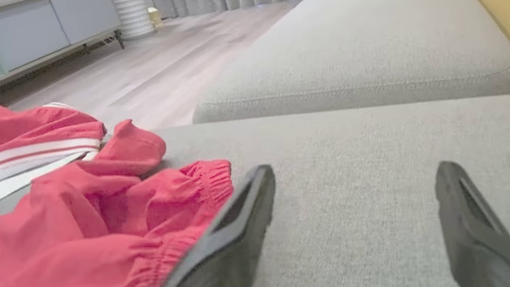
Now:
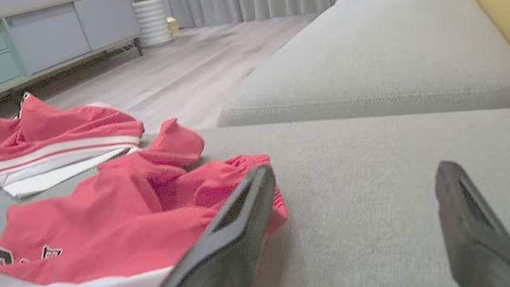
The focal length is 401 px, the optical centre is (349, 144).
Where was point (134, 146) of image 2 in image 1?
[93, 150]
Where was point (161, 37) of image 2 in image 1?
[143, 28]
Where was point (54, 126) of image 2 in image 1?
[5, 131]
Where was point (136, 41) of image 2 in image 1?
[117, 33]
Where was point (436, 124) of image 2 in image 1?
[420, 116]
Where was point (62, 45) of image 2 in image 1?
[39, 40]
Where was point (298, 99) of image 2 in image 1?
[277, 91]
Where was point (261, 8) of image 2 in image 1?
out of view
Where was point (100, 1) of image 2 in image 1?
out of view
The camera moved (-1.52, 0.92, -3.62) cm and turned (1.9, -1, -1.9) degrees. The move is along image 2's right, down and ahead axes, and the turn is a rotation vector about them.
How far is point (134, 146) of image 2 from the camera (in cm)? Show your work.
Match in image 1: (93, 150)
Lens distortion: small
Corrected for the turn = (93, 150) rotated by (-1.9, 1, 1.9) degrees = (102, 155)
Shift in x = 102 - 134 = -32 px
Pixels from centre = 102 - 349 = -247 px
Depth = (focal length * move right - pixels from centre * move ahead) / shift = (401 * (-1.52) - (-247) * (-3.62)) / (-32) = (-609.52 - 894.14) / (-32) = -1503.66 / (-32) = 47.0 cm
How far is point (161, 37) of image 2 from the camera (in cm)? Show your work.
Match in image 1: (143, 28)
Lens distortion: small
Corrected for the turn = (143, 28) rotated by (-1.9, 1, 1.9) degrees = (157, 37)
Shift in x = 157 - 161 = -4 px, too small to triangulate
Depth by eye ≈ 333.8 cm
